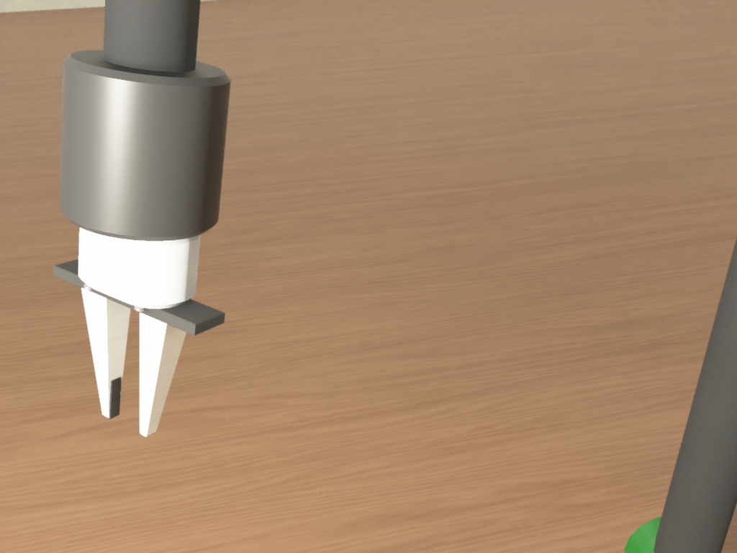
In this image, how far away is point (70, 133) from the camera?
0.374 metres

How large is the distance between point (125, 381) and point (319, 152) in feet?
2.662

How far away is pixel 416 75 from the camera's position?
220.2 centimetres

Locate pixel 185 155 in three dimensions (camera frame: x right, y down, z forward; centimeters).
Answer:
(-8.0, -5.3, 37.5)

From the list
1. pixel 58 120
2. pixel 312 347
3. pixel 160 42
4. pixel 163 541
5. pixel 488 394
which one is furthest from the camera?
pixel 58 120

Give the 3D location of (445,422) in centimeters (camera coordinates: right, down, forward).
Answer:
(8.2, 15.4, 90.4)

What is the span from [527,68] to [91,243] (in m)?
2.002

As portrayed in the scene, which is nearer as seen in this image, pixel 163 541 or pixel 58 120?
pixel 163 541

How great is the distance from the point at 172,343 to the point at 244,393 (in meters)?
0.544

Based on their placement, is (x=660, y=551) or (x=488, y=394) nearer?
(x=660, y=551)

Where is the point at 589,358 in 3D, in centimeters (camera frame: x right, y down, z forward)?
(26.1, 9.7, 100.9)

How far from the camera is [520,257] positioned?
49.33 inches

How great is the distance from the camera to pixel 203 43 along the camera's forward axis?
2577 mm

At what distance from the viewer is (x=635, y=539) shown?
23.43 inches

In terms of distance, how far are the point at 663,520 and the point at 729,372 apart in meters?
0.129

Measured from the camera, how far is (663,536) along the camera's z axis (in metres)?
0.563

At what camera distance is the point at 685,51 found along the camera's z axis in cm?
241.1

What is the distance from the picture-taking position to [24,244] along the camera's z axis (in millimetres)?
1313

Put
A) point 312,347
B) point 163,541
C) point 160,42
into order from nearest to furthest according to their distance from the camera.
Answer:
1. point 160,42
2. point 163,541
3. point 312,347

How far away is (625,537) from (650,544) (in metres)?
0.179

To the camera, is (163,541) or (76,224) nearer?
(76,224)

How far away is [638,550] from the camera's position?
0.589 meters

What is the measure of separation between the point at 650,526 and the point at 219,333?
0.620 m
